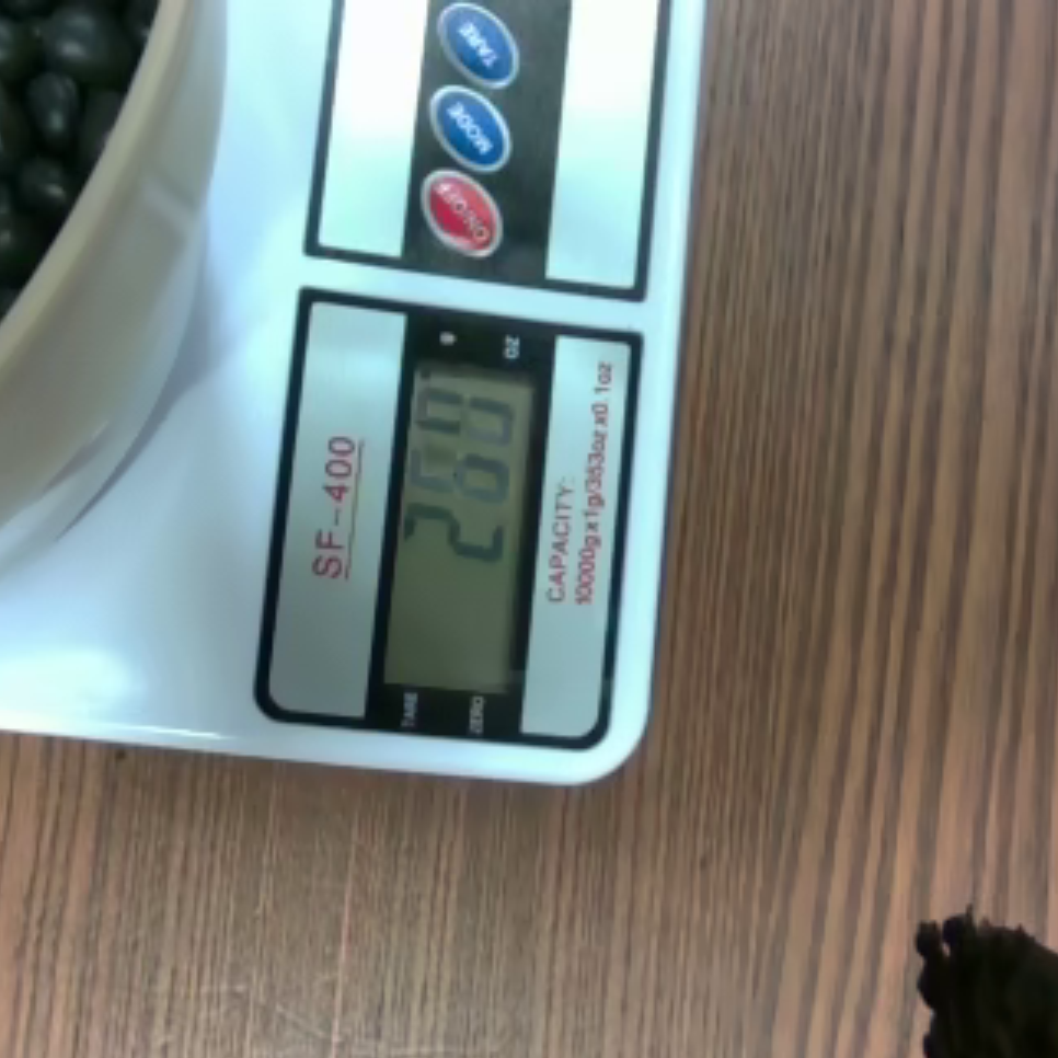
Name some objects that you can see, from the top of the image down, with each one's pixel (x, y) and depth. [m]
- black bean: [54, 103]; 0.132 m
- black bean: [44, 188]; 0.131 m

